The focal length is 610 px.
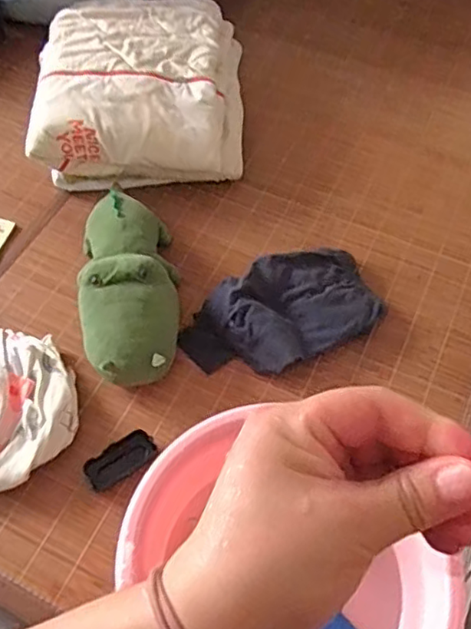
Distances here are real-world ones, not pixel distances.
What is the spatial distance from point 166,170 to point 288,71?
22.97 inches

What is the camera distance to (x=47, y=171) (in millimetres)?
1261

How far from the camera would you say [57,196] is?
124.2 cm

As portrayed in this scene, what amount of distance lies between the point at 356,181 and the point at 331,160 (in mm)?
83

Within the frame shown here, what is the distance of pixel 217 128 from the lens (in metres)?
1.197

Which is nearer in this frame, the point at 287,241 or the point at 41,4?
the point at 287,241

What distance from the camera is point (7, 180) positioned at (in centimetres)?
126.8

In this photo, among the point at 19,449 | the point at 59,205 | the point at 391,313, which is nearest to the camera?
the point at 19,449

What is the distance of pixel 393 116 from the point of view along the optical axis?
1.478 meters

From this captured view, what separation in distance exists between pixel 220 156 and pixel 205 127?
0.063 m

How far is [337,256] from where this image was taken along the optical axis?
113.9cm

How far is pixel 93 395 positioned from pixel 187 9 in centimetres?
92.4

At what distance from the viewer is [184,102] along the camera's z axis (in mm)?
1195

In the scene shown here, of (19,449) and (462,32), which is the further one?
(462,32)

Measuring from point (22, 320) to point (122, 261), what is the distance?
0.766 ft

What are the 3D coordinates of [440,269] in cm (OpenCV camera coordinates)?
(38.6, -8.4, 116.9)

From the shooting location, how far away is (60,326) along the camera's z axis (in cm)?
107.8

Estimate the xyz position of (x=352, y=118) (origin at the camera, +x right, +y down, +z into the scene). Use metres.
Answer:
(0.276, -0.463, 1.459)

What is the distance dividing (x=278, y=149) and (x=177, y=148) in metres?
0.266

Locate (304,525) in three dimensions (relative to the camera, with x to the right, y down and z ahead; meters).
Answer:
(0.021, 0.066, 0.192)

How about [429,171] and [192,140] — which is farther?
[429,171]

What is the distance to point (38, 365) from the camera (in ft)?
3.187

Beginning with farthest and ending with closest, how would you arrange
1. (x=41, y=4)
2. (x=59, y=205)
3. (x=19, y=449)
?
1. (x=41, y=4)
2. (x=59, y=205)
3. (x=19, y=449)
